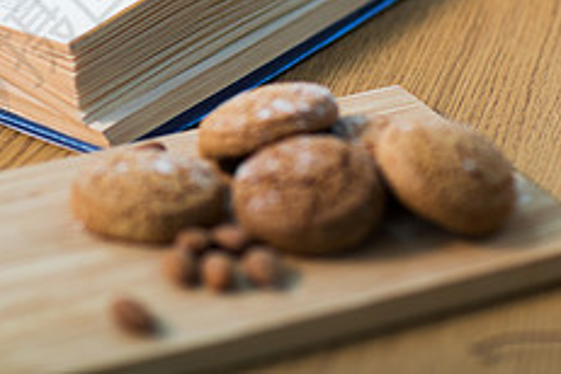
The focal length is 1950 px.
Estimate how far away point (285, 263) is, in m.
0.566
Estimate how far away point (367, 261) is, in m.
0.566
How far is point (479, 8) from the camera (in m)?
0.733
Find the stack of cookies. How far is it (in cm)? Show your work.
Position in the image: (299, 176)
Edges: (71, 190), (508, 166)
Size in the image = sqrt((508 - 71)^2 + (190 - 166)^2) = 438 px
Real size ≈ 12.9 cm
Distance from the camera = focal length * real size / size in the image = 1950 * 12.9 / 438 = 57.4 cm
